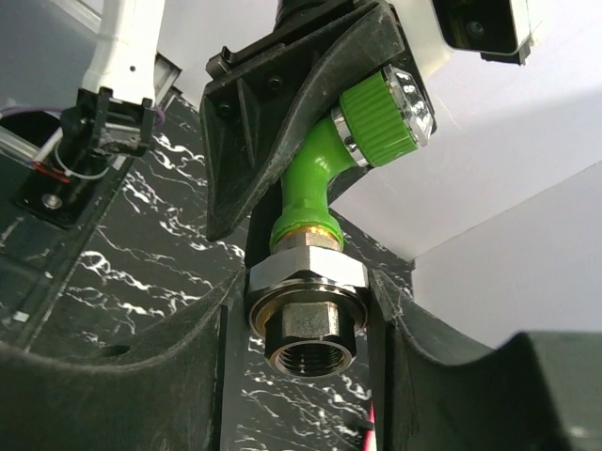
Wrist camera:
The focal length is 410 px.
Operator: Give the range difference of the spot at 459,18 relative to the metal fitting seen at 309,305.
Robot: 0.065 m
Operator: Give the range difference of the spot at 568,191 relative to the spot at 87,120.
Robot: 0.373 m
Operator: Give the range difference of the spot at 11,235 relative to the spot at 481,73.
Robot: -0.242 m
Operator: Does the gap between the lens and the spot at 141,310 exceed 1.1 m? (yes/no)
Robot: no
